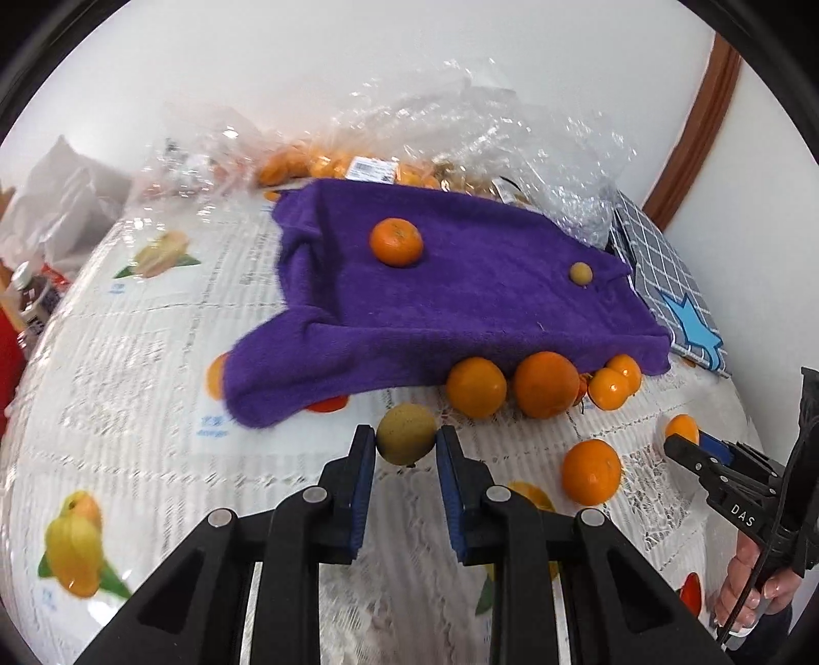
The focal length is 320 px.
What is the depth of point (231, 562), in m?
0.051
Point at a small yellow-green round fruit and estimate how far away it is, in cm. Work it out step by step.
Position in the image: (405, 437)
Edges: (400, 465), (411, 403)
Span in the image = √((411 - 400)² + (465 - 403)²) = 63 px
True span ≈ 2.5 cm
Depth = focal length × true span / span in the image = 320 × 2.5 / 63 = 12.7 cm
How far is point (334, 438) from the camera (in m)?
0.153
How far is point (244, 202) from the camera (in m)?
0.274
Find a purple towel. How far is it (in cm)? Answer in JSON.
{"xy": [490, 289], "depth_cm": 25.5}
